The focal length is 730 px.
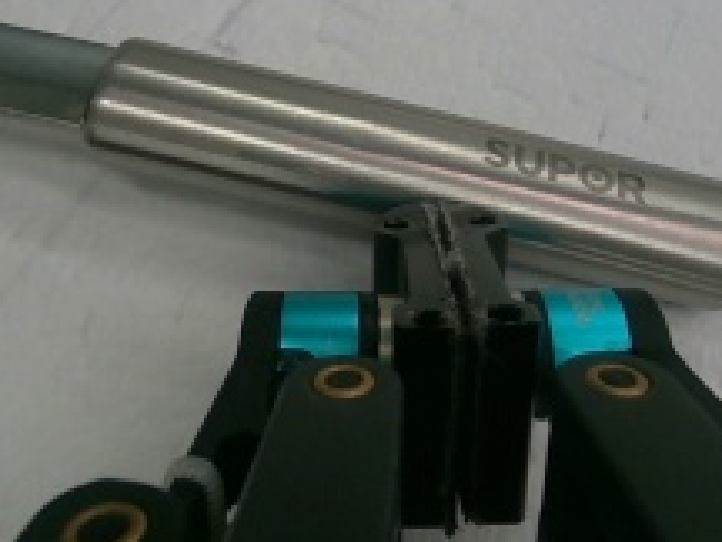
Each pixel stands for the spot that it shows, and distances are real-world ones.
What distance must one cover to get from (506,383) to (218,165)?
0.06 metres

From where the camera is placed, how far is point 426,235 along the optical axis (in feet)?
0.29

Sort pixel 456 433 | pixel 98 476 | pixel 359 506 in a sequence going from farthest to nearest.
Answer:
pixel 98 476, pixel 456 433, pixel 359 506

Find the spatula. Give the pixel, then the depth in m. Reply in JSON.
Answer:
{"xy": [409, 152], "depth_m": 0.096}

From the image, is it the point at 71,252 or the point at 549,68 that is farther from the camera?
the point at 549,68

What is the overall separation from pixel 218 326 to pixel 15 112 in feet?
0.16

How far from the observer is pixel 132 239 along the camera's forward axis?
0.376ft

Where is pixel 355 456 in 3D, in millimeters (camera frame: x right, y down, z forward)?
(0, 15, 58)

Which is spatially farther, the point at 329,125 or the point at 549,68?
the point at 549,68

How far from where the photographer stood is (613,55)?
0.14m

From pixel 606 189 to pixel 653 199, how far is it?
12 millimetres

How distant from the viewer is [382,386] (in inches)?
2.64

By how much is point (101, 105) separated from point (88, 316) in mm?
32

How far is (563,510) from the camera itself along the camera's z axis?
2.74 inches

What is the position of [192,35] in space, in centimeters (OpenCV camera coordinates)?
(-3.1, -4.4, 13.3)

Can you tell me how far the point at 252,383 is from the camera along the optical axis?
7.5 cm

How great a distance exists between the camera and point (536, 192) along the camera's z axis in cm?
9.6

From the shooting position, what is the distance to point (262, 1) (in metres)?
0.14
